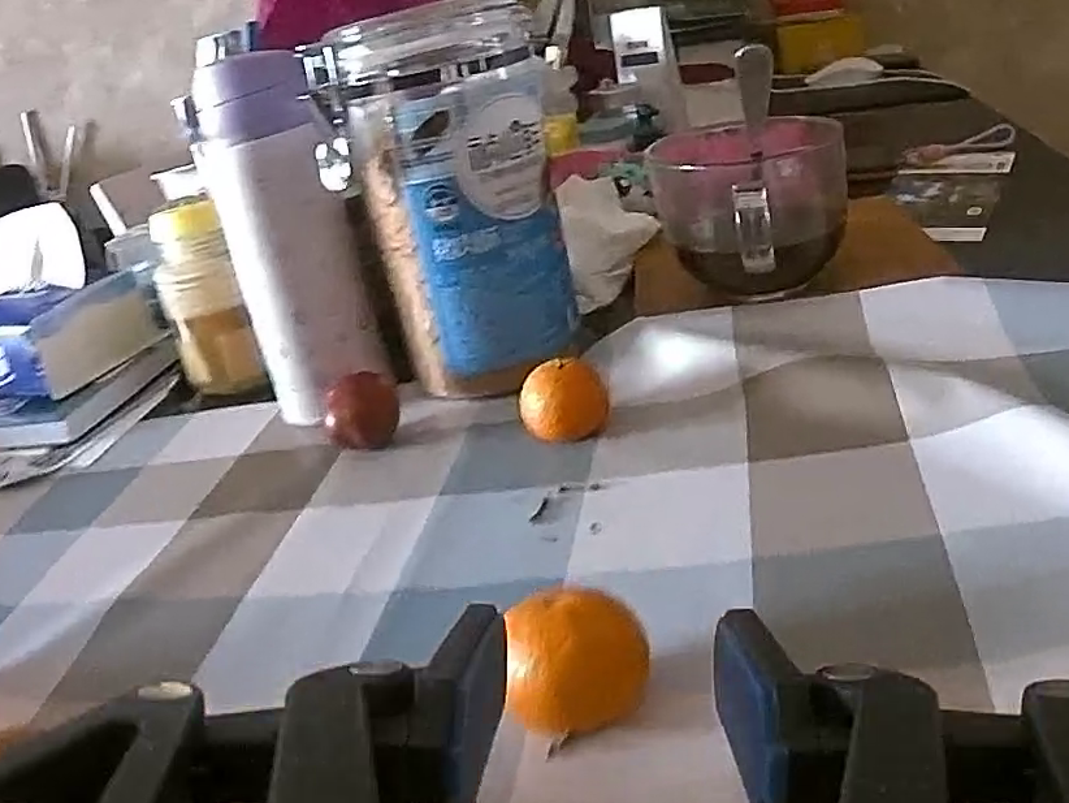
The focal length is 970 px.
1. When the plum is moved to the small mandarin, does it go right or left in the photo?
Right
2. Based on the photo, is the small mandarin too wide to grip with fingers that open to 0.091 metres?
Nope
